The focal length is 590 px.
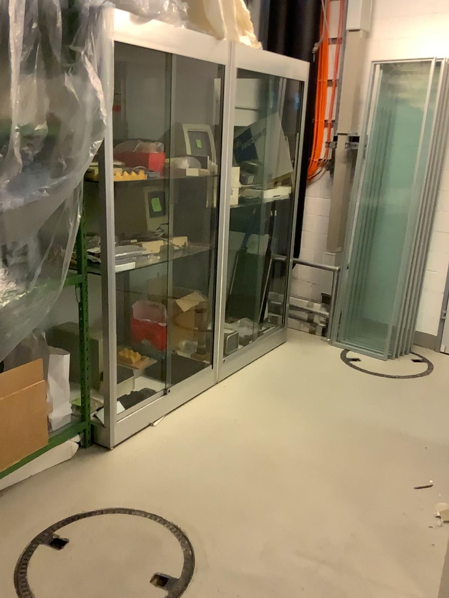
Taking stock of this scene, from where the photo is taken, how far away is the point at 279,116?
4.23 m

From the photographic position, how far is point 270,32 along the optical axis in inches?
181

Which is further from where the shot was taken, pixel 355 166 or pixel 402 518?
pixel 355 166

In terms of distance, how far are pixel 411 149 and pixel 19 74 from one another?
109 inches

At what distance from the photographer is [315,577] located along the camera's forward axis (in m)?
2.15

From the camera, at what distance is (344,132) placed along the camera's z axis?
4.85 m

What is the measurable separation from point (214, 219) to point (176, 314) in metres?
0.65

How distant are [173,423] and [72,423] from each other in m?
0.60

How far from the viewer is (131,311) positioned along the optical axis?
3.59 m

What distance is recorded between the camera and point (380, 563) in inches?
87.6

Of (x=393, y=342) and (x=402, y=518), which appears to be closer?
(x=402, y=518)

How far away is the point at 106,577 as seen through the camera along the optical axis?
2.11 m

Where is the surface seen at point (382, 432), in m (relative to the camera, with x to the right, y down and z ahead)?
(0.87, 0.73, 3.24)

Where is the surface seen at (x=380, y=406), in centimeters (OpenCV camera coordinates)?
(93, 65, 355)

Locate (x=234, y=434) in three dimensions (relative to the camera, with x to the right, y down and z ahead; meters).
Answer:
(0.05, 0.72, 3.16)

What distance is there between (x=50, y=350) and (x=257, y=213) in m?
2.15

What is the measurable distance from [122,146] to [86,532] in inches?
70.8

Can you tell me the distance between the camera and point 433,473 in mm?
2832

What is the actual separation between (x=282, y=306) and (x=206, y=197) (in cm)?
160

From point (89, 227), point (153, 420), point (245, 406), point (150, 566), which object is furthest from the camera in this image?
point (245, 406)

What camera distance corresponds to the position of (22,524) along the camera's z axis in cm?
237

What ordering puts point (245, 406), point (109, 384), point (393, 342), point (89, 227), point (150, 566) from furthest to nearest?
point (393, 342) → point (245, 406) → point (109, 384) → point (89, 227) → point (150, 566)
